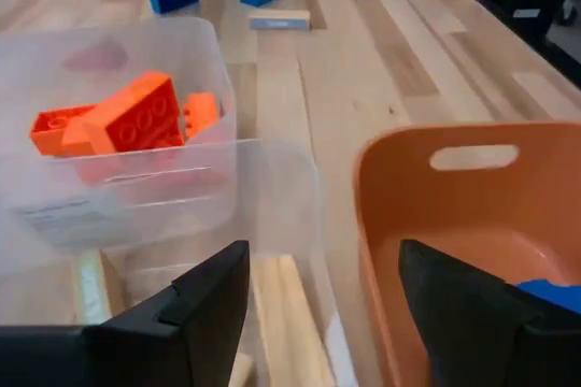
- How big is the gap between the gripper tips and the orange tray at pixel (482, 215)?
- 14.3 centimetres
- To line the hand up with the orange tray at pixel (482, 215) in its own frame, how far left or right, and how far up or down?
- right by 10.4 centimetres and down by 2.6 centimetres
